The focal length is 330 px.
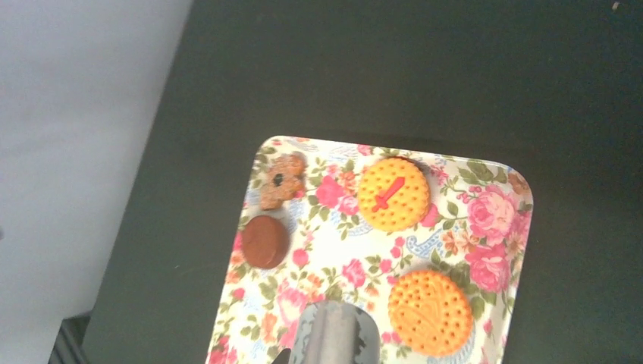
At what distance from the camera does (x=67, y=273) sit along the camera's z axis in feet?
1.604

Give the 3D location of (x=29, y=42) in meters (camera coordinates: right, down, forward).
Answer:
(-0.346, -0.169, 0.391)

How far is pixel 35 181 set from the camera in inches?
16.96

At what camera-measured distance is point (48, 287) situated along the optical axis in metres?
0.476

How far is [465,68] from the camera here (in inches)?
8.53

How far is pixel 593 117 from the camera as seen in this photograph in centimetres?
17.3

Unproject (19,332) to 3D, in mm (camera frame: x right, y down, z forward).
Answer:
(-428, 215, 467)

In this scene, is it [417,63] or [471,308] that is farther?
[417,63]

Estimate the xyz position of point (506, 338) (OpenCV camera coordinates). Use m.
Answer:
(0.096, 0.079, 0.165)

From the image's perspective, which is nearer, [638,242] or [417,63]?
[638,242]

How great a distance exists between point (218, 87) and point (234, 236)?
17.4cm

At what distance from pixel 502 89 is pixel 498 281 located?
0.378 feet

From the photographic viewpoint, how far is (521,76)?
196mm

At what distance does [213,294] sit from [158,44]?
1.285 feet

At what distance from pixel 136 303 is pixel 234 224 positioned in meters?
0.194

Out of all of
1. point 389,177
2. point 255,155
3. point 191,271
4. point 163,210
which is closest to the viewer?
point 389,177

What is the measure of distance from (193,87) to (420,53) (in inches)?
11.30

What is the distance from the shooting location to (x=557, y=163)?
0.179 m

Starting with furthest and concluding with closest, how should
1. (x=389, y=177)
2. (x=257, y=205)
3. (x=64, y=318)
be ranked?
(x=64, y=318)
(x=257, y=205)
(x=389, y=177)

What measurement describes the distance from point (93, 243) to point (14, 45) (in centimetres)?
28.2

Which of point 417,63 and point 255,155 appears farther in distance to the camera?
point 255,155

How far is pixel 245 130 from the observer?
0.335 meters

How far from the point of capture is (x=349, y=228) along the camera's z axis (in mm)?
242
